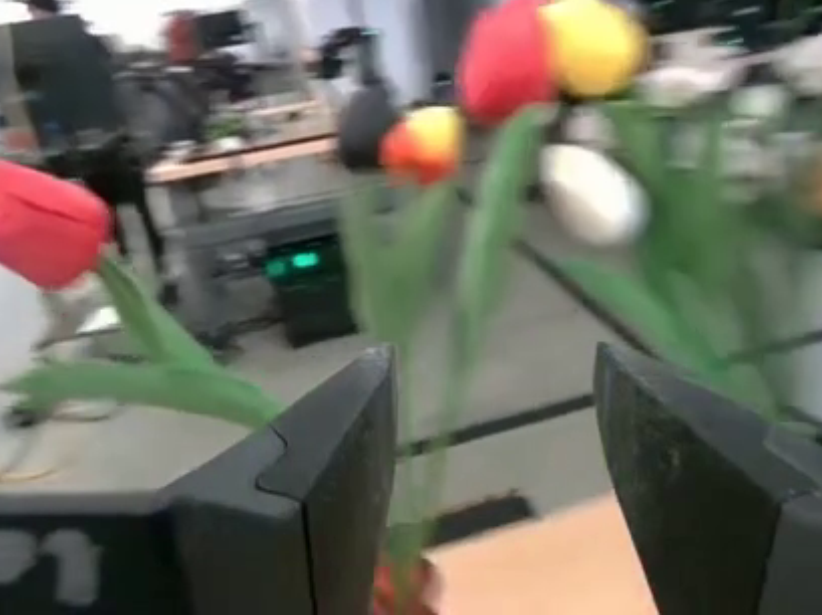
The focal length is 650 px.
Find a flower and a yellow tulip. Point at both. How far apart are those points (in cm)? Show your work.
Flower: pixel (595, 199), depth: about 27.2 cm
Yellow tulip: pixel (595, 33), depth: about 26.5 cm
Difference in the image plane: about 6.8 cm
Depth difference = 27.2 - 26.5 = 0.7 cm
Straight-line distance = sqrt(difference in the image plane^2 + depth difference^2) = sqrt(6.8^2 + 0.7^2) = 6.8 cm
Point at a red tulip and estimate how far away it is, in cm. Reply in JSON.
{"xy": [25, 214], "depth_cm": 20.0}
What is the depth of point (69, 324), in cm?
313.8
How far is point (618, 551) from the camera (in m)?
0.40
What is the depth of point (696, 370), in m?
0.31
